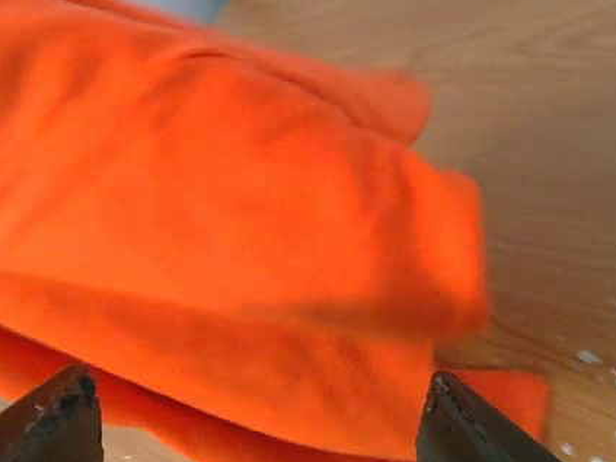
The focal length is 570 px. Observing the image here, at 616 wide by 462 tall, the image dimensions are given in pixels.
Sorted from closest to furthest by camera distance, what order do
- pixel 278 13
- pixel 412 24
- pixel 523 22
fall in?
pixel 523 22
pixel 412 24
pixel 278 13

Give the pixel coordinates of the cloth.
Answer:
(168, 184)

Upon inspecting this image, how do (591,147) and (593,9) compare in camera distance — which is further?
(593,9)

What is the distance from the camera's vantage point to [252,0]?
73.5 cm

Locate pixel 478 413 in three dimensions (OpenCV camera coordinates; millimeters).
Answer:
(22, 24, 80)

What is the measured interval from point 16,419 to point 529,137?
1.065 feet

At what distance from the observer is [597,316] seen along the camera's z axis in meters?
0.268

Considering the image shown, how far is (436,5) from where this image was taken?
464mm

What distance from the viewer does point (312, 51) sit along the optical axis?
55.9 centimetres

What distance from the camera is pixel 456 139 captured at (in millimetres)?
376

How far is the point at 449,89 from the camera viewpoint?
40.4 centimetres

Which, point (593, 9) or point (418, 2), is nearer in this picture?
point (593, 9)

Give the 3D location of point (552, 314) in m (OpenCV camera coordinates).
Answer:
(0.114, 0.038, 0.280)

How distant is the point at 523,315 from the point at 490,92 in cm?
15.8

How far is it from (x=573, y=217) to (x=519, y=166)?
0.159 ft

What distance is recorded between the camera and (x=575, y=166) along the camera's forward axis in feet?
1.021

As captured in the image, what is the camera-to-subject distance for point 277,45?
0.616 m

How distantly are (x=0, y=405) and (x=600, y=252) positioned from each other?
24.16 inches
